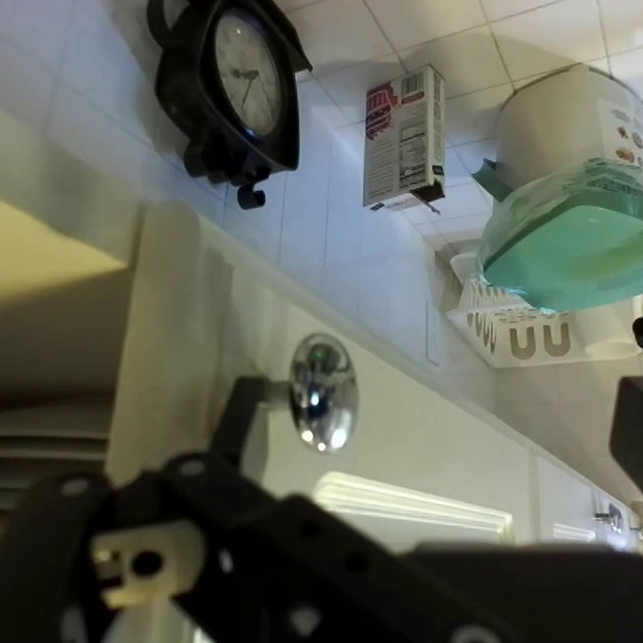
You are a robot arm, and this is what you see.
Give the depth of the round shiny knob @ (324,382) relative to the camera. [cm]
16.2 centimetres

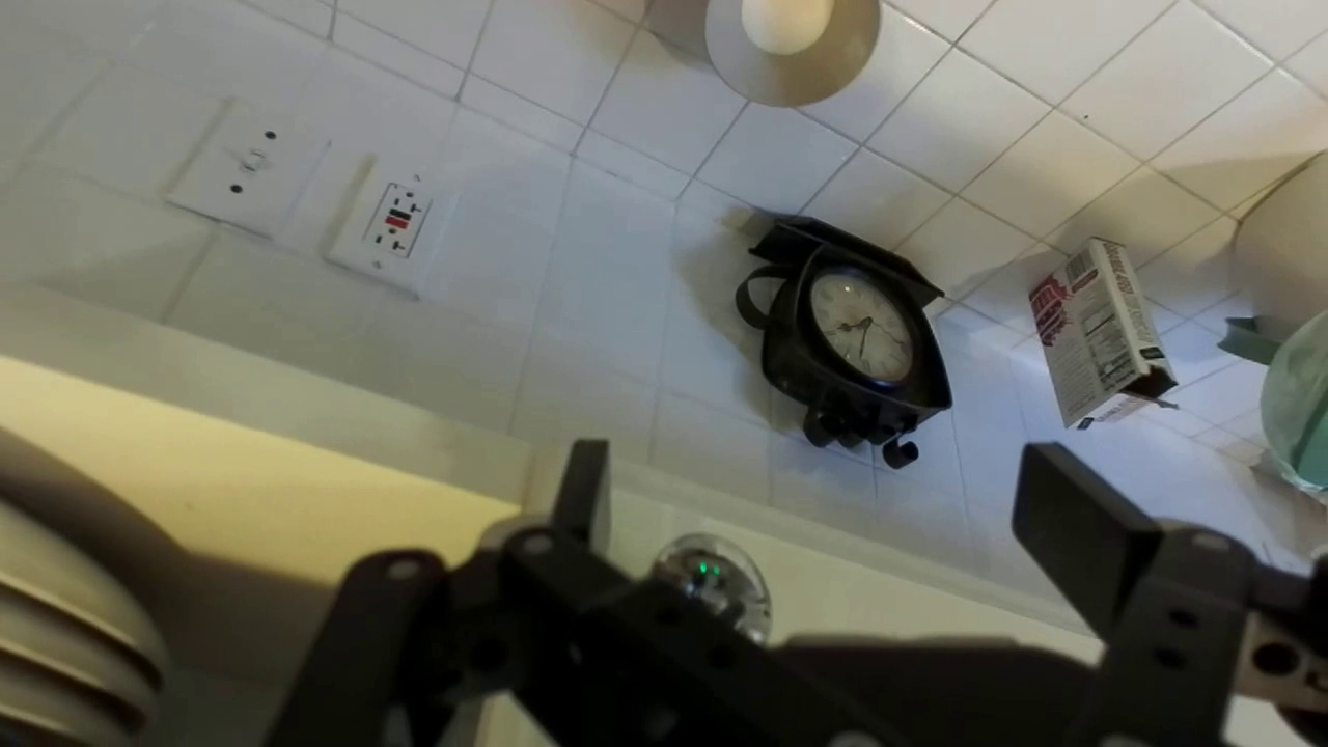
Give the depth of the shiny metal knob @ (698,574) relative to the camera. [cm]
17.2 centimetres

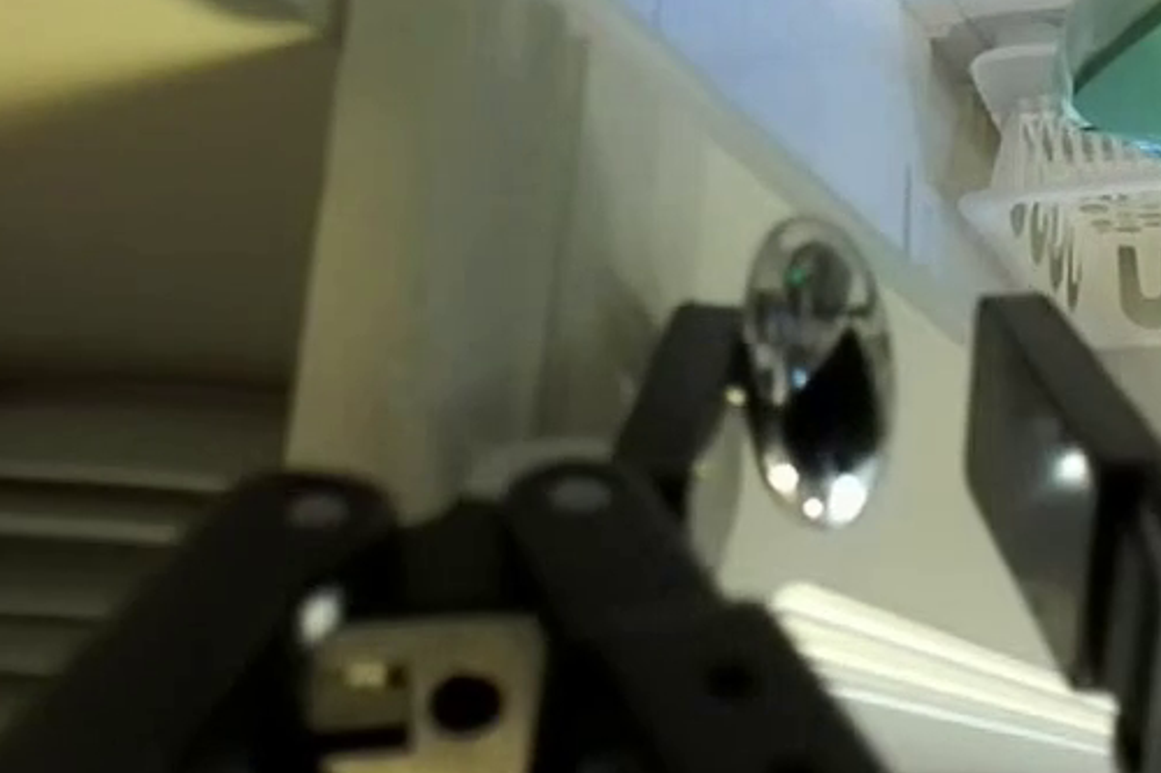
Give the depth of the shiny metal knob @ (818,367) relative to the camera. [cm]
16.6 centimetres

